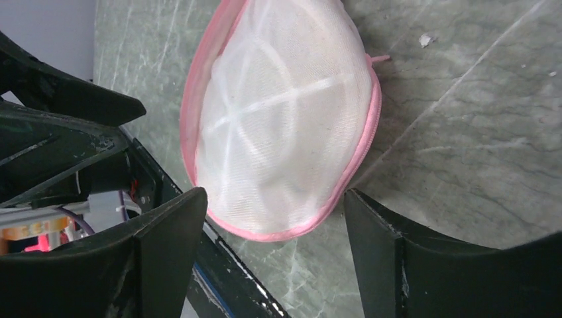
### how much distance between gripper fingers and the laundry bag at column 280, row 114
About 4.2 cm

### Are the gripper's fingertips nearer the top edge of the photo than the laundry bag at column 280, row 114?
No

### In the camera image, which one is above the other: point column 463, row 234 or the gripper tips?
The gripper tips

